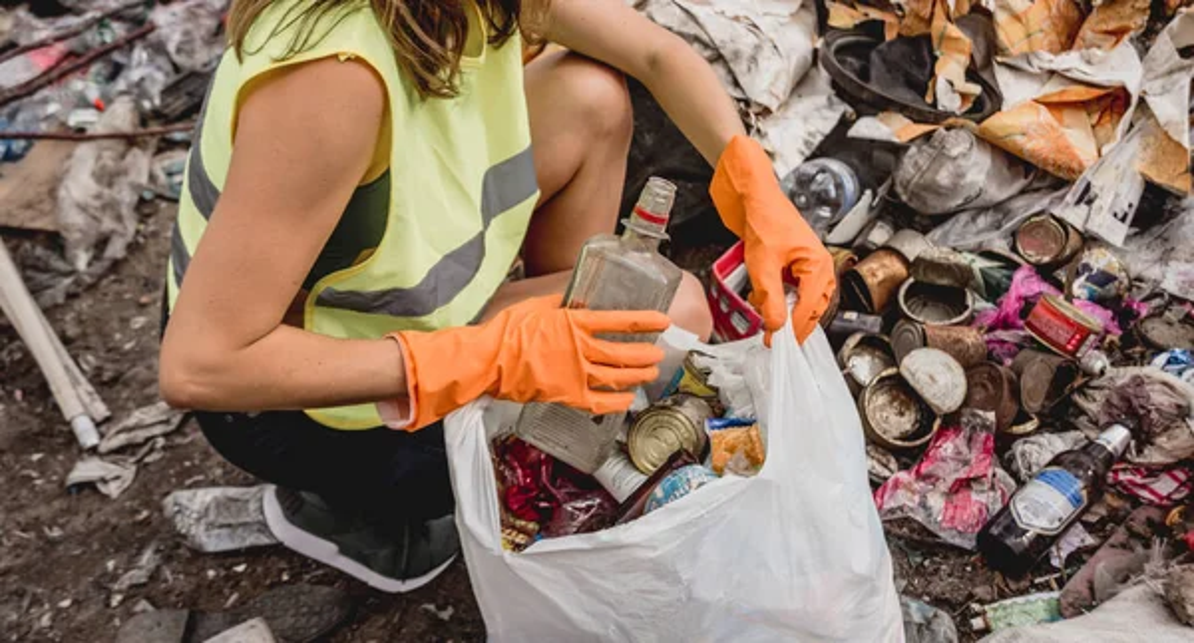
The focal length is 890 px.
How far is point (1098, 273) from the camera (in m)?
2.29
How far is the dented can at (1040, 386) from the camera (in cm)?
207.4
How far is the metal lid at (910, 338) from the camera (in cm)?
213.1
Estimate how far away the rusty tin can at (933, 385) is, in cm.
200.8
